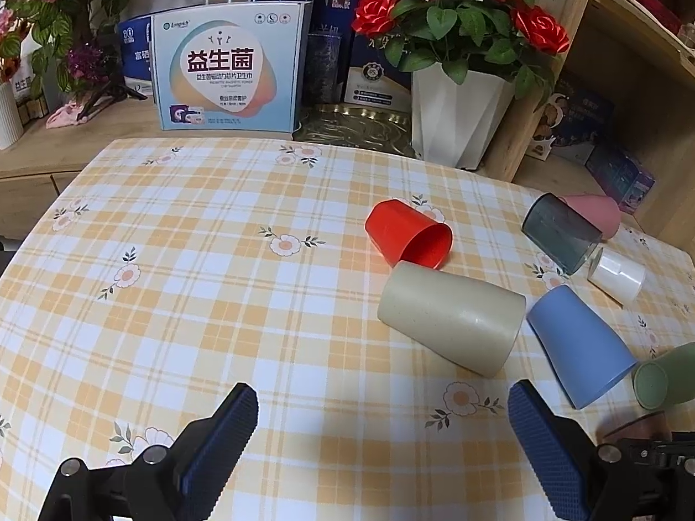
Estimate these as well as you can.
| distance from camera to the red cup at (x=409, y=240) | 285 millimeters |
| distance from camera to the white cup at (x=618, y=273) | 350 millimeters |
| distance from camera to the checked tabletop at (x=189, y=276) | 282 millimeters |
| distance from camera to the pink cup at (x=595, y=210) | 415 millimeters |
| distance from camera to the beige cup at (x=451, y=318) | 241 millimeters |
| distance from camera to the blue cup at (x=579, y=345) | 251 millimeters |
